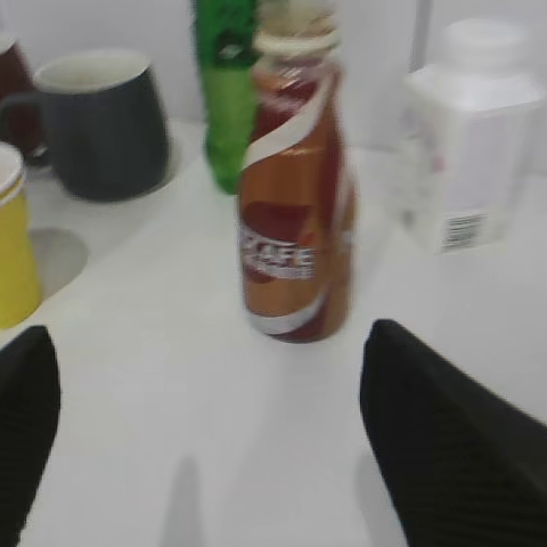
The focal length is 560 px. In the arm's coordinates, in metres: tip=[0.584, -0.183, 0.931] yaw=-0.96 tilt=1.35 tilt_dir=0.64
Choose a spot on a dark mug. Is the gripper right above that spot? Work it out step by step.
Dark mug: at (105, 131)
Going straight down, the gripper lands: below the image
Error right in the image ≈ -0.067 m
Error up in the image ≈ 0.235 m
Image right, in the arm's axes = (cos(yaw), sin(yaw)) = (cos(-0.96), sin(-0.96)) = (0.574, -0.819)
Image up, in the arm's axes = (-sin(yaw), cos(yaw)) = (0.819, 0.574)
Move = error right · image right + error up · image up = -0.067 · (0.574, -0.819) + 0.235 · (0.819, 0.574) = (0.154, 0.190) m
Target = tip + move = (0.584, -0.183) + (0.154, 0.190) = (0.738, 0.007) m
Length of the move = √(0.154² + 0.190²) = 0.245 m
Lined up (within 0.02 m)? 0.245 ≥ 0.02, so no
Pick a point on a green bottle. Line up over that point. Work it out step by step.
Green bottle: at (223, 22)
Going straight down, the gripper lands: below the image
Error right in the image ≈ 0.011 m
Error up in the image ≈ 0.223 m
Image right, in the arm's axes = (cos(yaw), sin(yaw)) = (cos(-0.96), sin(-0.96)) = (0.574, -0.819)
Image up, in the arm's axes = (-sin(yaw), cos(yaw)) = (0.819, 0.574)
Move = error right · image right + error up · image up = 0.011 · (0.574, -0.819) + 0.223 · (0.819, 0.574) = (0.189, 0.119) m
Target = tip + move = (0.584, -0.183) + (0.189, 0.119) = (0.773, -0.064) m
Length of the move = √(0.189² + 0.119²) = 0.223 m
Lined up to begin with (within 0.02 m)? 0.223 ≥ 0.02, so no
